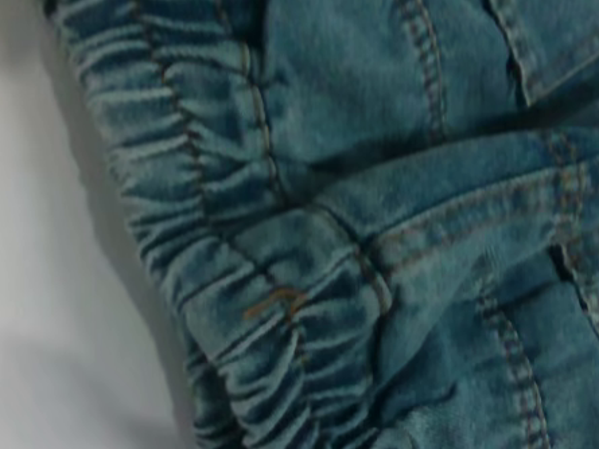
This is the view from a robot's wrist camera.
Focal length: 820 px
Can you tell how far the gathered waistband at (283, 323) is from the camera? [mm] Approximately 195 mm.
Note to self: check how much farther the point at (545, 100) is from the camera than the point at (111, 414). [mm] I'd say 106 mm.
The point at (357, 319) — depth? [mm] Roughly 206 mm from the viewpoint.
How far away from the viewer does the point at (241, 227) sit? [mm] 206 mm from the camera.
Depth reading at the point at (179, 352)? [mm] Roughly 202 mm.
